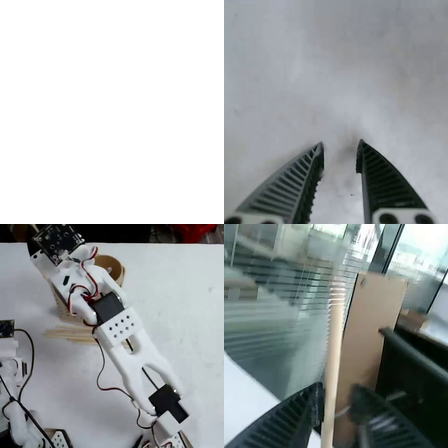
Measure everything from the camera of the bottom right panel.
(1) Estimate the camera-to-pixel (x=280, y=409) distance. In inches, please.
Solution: About 4.2 inches
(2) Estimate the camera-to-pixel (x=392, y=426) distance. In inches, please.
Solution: About 3.8 inches
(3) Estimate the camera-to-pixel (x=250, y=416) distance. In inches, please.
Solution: About 18.9 inches
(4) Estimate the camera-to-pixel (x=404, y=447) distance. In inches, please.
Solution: About 3.4 inches
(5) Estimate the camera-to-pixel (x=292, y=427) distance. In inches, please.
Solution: About 3.9 inches
